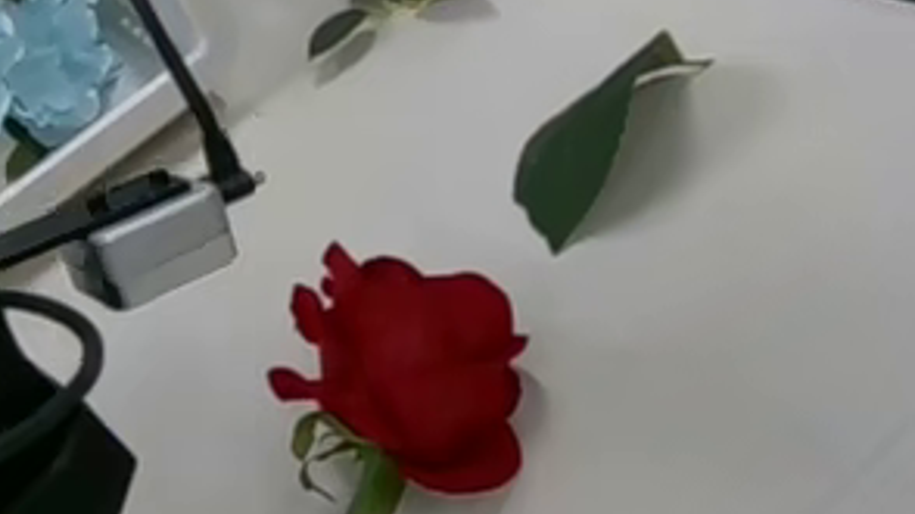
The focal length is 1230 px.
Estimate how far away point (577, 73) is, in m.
0.564
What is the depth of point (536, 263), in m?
0.479
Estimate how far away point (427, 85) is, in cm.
61.6
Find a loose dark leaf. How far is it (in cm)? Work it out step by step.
Location: (595, 138)
Opposite edges: (529, 218), (668, 34)
Apparent span = sqrt((668 - 529)^2 + (218 - 34)^2) = 231 px
Real span: about 9.3 cm
Distance = focal length * real span / apparent span = 1230 * 9.3 / 231 = 49.5 cm
